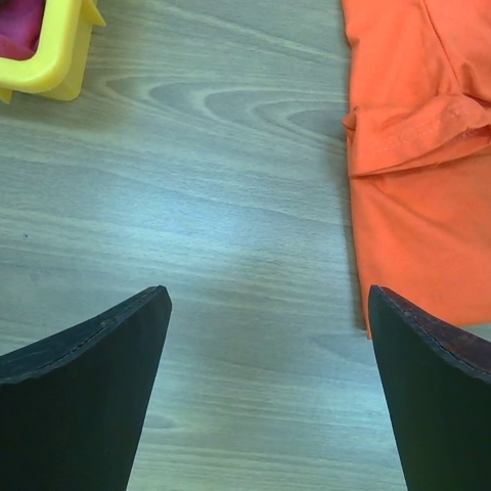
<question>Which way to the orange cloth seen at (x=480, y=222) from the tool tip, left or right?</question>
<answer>Right for the orange cloth seen at (x=480, y=222).</answer>
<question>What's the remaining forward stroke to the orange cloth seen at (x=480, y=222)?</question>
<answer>Around 10.5 cm to go.</answer>
